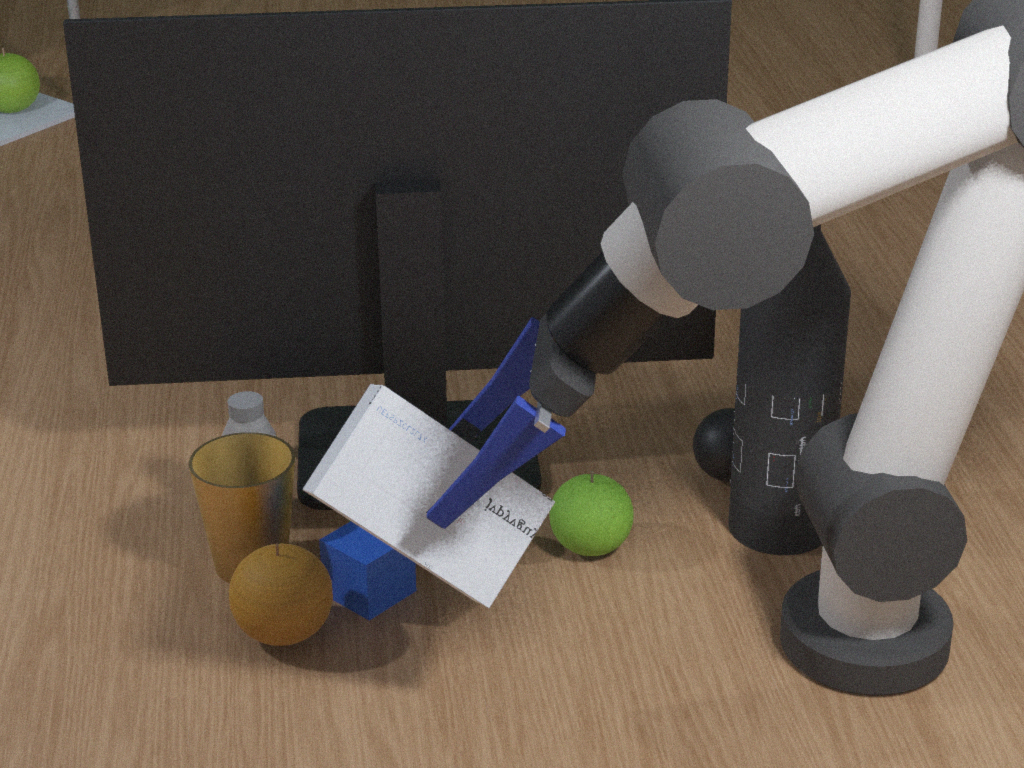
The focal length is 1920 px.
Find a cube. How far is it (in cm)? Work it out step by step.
Location: (366, 571)
Edge pixels: (320, 546), (402, 599)
Size in the image = sqrt((402 - 320)**2 + (599 - 546)**2) = 98 px
Physical size ~ 8.1 cm
Depth = focal length * physical size / size in the image = 1920 * 8.1 / 98 = 158.7 cm
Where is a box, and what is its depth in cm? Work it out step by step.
Location: (409, 478)
Edge pixels: (338, 434), (522, 554)
Size in the image = sqrt((522 - 338)**2 + (554 - 434)**2) = 220 px
Physical size ~ 16.2 cm
Depth = focal length * physical size / size in the image = 1920 * 16.2 / 220 = 141.4 cm
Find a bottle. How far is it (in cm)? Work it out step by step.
Location: (786, 400)
Edge pixels: (736, 384), (841, 393)
Size in the image = sqrt((841 - 736)**2 + (393 - 384)**2) = 105 px
Physical size ~ 8.7 cm
Depth = focal length * physical size / size in the image = 1920 * 8.7 / 105 = 159.1 cm
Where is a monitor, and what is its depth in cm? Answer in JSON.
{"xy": [368, 186], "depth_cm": 164.1}
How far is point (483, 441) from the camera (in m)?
1.79
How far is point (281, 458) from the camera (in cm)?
161.0
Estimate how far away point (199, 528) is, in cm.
168.1
